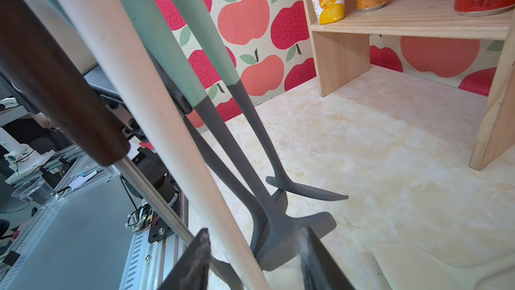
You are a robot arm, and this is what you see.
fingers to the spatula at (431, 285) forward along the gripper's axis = 7.6 cm
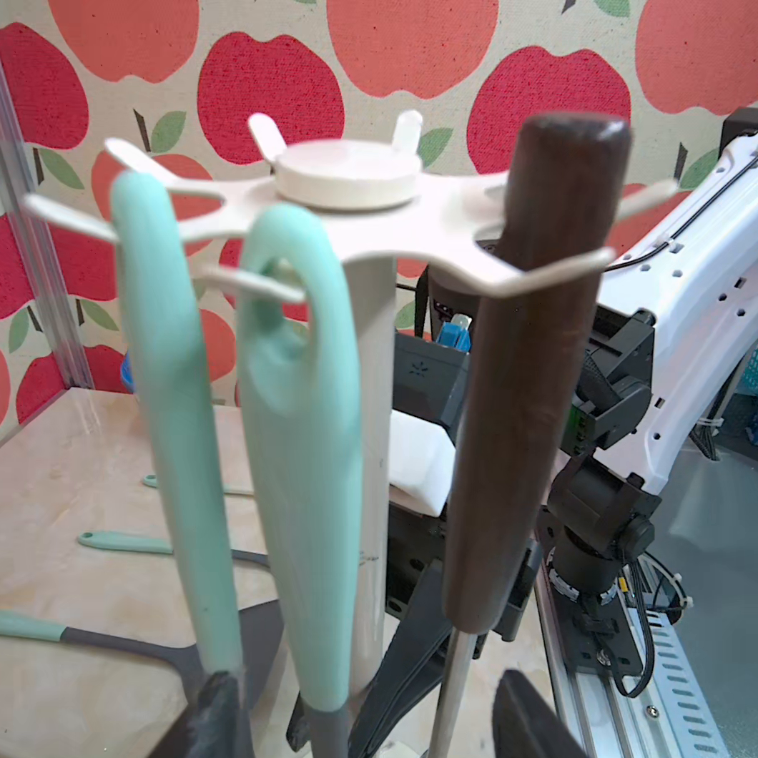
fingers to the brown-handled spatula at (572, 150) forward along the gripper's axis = 1.6 cm
